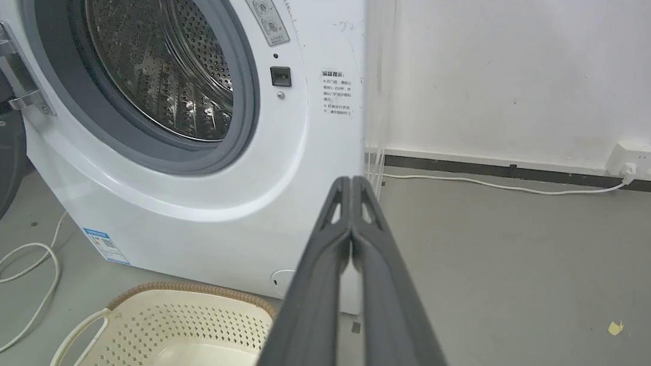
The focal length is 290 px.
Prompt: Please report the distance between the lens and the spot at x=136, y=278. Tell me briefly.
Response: From the viewpoint of this photo, the spot at x=136, y=278 is 28.3 in away.

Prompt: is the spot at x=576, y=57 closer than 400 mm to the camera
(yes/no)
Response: no

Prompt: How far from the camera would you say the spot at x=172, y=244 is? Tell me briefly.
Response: Looking through the camera, the spot at x=172, y=244 is about 23.3 in away.

